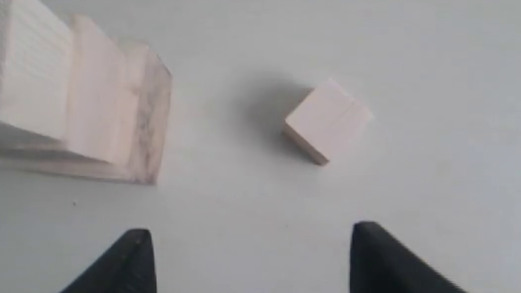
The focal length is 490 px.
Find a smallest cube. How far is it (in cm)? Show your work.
Pixel: (330, 118)
Edge pixels: (302, 147), (351, 96)
Apparent span = √((351 - 302)² + (147 - 96)²) = 71 px
Physical span ≈ 4.4 cm
Distance = focal length × physical span / apparent span = 490 × 4.4 / 71 = 30.4 cm
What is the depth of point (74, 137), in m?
0.204
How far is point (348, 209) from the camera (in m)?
0.327
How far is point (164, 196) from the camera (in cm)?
33.2
